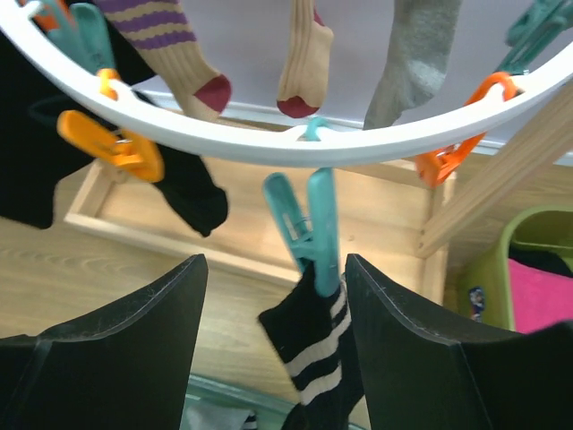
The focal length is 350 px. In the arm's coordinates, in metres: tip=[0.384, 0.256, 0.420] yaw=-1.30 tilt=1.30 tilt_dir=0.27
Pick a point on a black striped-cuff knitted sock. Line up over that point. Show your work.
Black striped-cuff knitted sock: at (305, 327)
Where the gripper would land: (289, 344)
Offset right in the picture ≈ 0.013 m
Offset up in the picture ≈ -0.022 m (as if seen from straight overhead; perspective puts the point's pixel above the landing spot)
Picture right, in the arm's axes = (cos(yaw), sin(yaw)) = (cos(-1.30), sin(-1.30)) = (0.267, -0.964)
Picture up, in the arm's axes = (-sin(yaw), cos(yaw)) = (0.964, 0.267)
Move = offset right × picture right + offset up × picture up = 0.013 × (0.267, -0.964) + (-0.022) × (0.964, 0.267) = (-0.018, -0.018) m
Target = tip + move = (0.384, 0.256) + (-0.018, -0.018) = (0.366, 0.238) m
Distance to move = √((-0.018)² + (-0.018)²) = 0.025 m
Lined up to begin with (within 0.02 m)? 0.025 ≥ 0.02, so no
